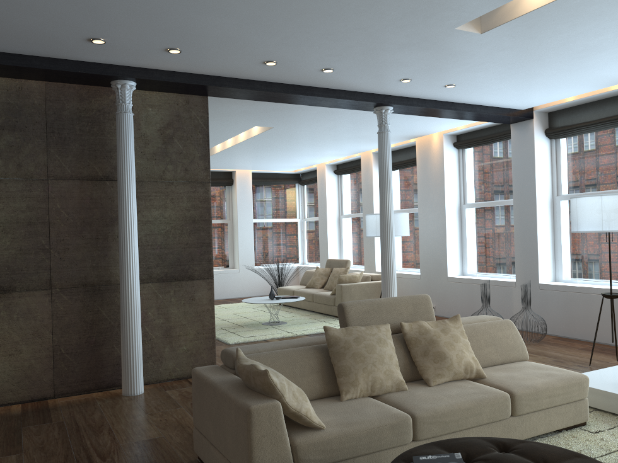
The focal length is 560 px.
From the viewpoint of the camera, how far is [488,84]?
6.08 meters

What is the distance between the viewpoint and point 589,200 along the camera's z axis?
215 inches

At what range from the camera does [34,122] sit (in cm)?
508

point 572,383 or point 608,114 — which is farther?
point 608,114

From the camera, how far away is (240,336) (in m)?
7.94

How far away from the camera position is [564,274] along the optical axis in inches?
296

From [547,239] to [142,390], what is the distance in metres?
5.53

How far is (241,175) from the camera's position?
43.4 ft

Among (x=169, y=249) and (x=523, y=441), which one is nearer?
(x=523, y=441)

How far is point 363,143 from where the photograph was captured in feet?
32.2

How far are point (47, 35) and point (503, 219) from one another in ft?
21.6

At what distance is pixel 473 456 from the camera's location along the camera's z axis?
263cm

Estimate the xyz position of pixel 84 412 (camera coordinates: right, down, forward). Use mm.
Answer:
(-1864, 1510, 4652)

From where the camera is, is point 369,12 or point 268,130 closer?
point 369,12

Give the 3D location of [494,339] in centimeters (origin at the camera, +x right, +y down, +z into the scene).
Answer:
(143, 83, 429)

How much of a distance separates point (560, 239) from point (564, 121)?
157cm

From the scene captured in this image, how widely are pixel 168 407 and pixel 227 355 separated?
1.53 metres

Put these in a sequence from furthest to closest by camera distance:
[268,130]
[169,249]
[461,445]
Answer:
[268,130] > [169,249] > [461,445]

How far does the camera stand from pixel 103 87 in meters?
5.36

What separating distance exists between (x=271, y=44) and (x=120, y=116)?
5.28ft

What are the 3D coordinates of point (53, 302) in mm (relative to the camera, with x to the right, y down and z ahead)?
(-2335, 651, 5115)

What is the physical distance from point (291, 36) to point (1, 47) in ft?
7.59

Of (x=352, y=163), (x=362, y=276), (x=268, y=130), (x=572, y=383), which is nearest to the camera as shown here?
(x=572, y=383)
